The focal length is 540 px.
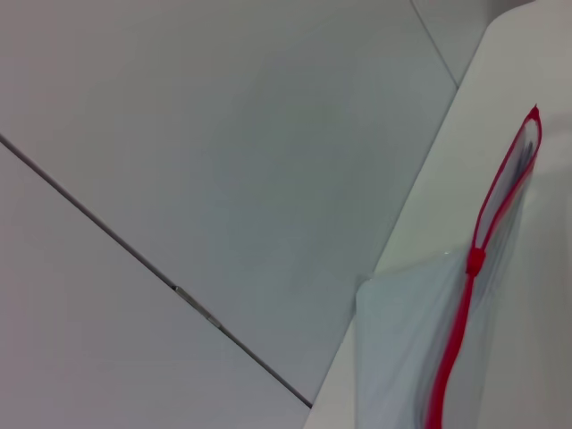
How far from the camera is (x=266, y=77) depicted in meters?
0.430

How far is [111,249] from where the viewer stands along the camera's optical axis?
0.332m

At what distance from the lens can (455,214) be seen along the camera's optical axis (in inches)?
19.09

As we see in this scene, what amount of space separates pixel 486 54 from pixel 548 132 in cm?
19.8

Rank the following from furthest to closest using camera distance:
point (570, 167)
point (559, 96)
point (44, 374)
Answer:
1. point (559, 96)
2. point (570, 167)
3. point (44, 374)

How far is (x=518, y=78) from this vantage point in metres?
0.573

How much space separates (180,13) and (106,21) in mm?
58

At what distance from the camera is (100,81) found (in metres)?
0.335

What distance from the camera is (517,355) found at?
0.356 meters

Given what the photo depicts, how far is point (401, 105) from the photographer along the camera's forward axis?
0.557 m

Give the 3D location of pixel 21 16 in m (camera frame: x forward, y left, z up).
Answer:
(0.305, 0.143, 0.111)

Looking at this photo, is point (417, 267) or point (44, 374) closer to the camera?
point (44, 374)

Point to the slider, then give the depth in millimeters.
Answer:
(475, 261), 430 millimeters

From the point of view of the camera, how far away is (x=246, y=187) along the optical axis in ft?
1.338

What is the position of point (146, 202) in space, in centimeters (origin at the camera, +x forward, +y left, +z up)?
(35.1, 8.6, 0.9)

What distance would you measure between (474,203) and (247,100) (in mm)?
220

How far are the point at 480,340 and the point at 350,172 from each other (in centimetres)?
18.4

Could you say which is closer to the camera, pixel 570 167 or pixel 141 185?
pixel 141 185
